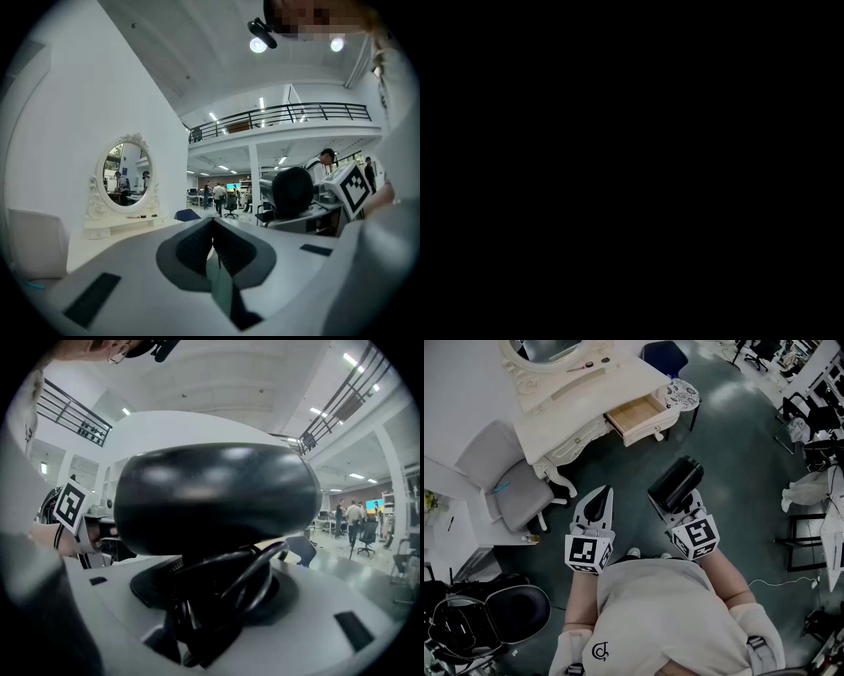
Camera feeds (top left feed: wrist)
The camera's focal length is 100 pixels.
Camera distance of point <257, 193>?
A. 3.94 m
B. 2.38 m
C. 1.44 m
B. 2.38 m
I need to know: is point <143, 114> nearer the camera than point <274, 166> is?
A. Yes
B. No
A. Yes
Tell me the distance between point <237, 93> and point <156, 179>.
A. 4.33 m
B. 2.24 m
A. 4.33 m
what is distance of point <255, 138> to the camera
A. 5.36 m
B. 23.10 m
C. 2.58 m
D. 11.13 m
C. 2.58 m
Depth-wise, point <237, 93> or point <156, 179>: which comes first?
A. point <237, 93>
B. point <156, 179>
B. point <156, 179>
Please tell me the depth of point <205, 95> as seen from the camera.
A. 3.69 m
B. 2.12 m
A. 3.69 m
